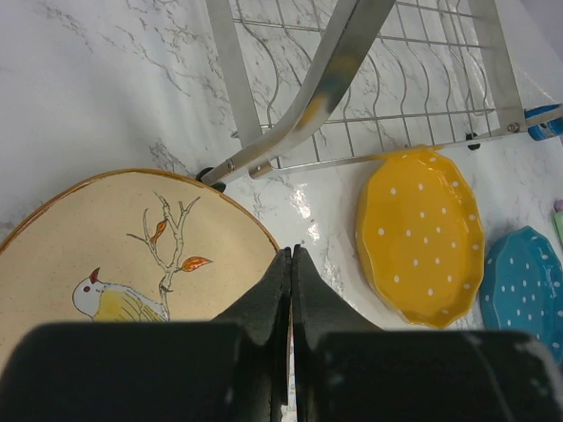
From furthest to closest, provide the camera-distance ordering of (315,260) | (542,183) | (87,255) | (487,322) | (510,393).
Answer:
1. (542,183)
2. (487,322)
3. (315,260)
4. (87,255)
5. (510,393)

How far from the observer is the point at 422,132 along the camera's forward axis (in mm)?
446

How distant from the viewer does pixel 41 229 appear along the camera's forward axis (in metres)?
0.22

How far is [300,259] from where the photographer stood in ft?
0.42

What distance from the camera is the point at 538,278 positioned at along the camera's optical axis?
52.1 centimetres

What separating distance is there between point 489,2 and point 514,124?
0.16m

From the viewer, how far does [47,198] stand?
9.47 inches

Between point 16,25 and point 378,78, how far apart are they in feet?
1.08

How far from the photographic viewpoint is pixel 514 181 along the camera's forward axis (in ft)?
1.78

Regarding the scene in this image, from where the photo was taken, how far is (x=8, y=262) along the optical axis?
0.21m

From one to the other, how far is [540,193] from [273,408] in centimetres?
66.5

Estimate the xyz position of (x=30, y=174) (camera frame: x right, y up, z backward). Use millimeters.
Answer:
(-157, 23, -238)

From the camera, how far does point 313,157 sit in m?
0.35

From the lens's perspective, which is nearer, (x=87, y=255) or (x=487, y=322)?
(x=87, y=255)

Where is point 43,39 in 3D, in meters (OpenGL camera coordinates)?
(-0.159, 0.115, -0.252)

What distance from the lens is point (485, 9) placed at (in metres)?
0.45

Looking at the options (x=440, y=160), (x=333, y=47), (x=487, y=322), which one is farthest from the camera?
(x=487, y=322)

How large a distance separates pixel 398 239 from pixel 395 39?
0.24 meters

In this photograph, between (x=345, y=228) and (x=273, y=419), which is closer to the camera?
(x=273, y=419)

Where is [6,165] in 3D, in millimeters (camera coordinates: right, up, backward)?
(-169, 28, -232)

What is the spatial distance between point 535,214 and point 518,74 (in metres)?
0.23

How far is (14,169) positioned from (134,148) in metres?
0.07

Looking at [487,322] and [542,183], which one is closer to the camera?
[487,322]
